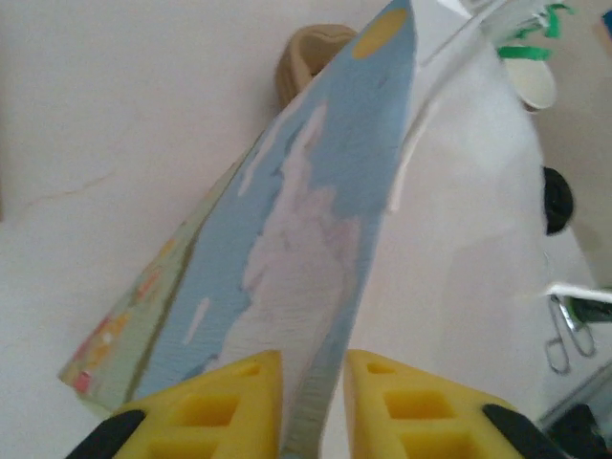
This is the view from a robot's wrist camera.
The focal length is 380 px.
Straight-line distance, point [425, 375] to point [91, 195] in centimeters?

approx. 34.9 cm

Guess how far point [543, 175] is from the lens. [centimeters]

approx. 44.2 cm

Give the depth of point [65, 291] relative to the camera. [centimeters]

approx. 31.4 cm

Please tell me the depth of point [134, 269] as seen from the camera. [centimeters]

approx. 33.8 cm

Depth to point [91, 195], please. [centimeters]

approx. 34.0 cm

